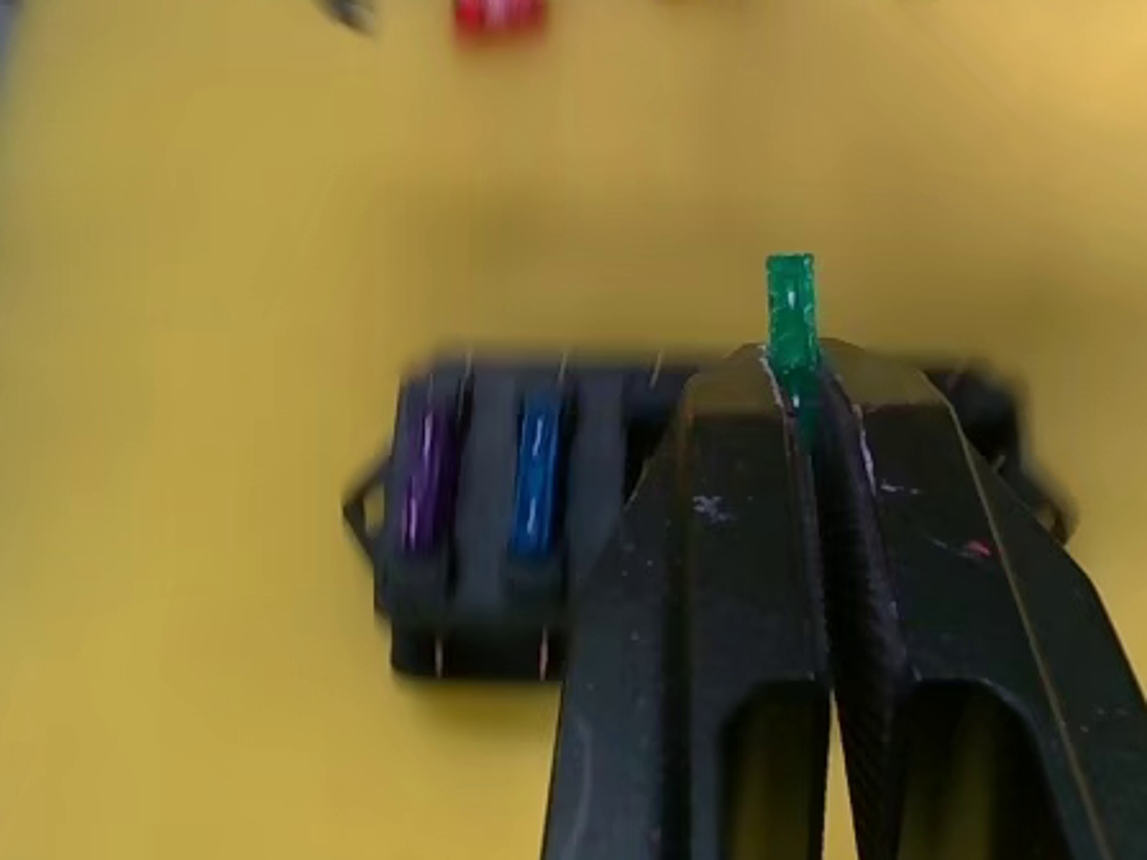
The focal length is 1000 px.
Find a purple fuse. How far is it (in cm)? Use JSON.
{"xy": [431, 490], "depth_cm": 14.2}
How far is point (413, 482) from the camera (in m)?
0.142
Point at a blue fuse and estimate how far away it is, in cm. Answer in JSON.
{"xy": [544, 408], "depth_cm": 14.6}
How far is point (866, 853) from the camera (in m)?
0.069
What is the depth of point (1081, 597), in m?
0.065
